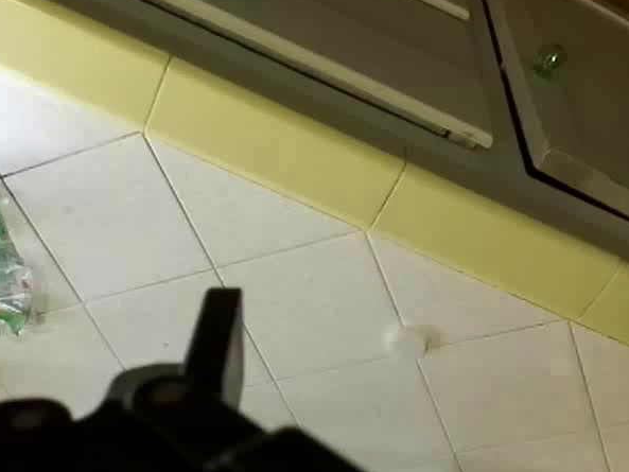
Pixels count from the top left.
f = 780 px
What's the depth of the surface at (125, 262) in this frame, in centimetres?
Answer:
52.7 cm
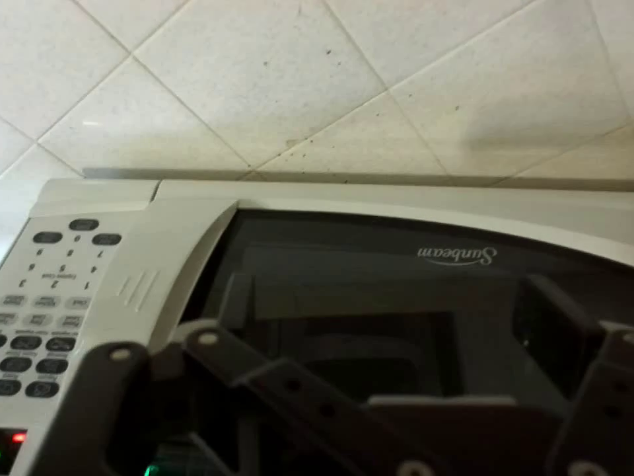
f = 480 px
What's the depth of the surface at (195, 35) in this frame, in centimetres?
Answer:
27.1 cm
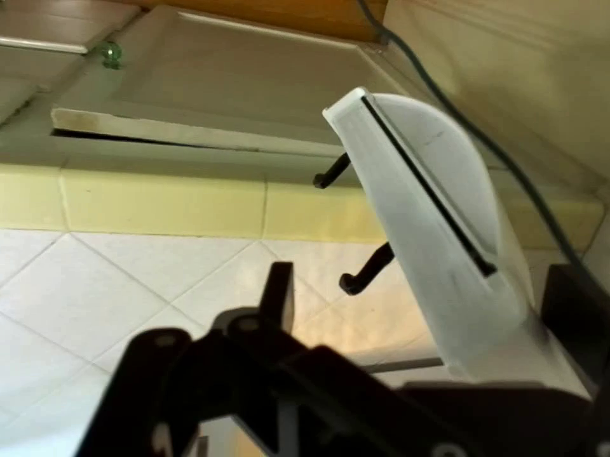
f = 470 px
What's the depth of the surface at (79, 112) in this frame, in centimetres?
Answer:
42.9 cm
